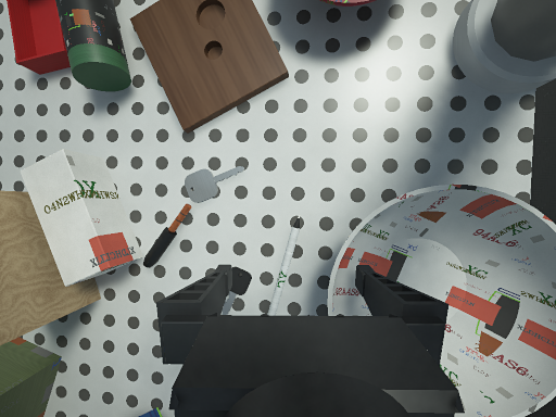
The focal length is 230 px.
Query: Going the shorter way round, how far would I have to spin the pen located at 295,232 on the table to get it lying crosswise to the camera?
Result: 75°
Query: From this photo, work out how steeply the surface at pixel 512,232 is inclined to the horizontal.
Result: 53°
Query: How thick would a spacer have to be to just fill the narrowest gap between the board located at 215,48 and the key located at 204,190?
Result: 37 millimetres
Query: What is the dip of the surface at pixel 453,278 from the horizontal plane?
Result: 0°
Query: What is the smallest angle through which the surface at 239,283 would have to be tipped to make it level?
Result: 0°
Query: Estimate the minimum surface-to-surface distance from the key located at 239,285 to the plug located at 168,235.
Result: 59 millimetres
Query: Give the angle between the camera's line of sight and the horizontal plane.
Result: 84°
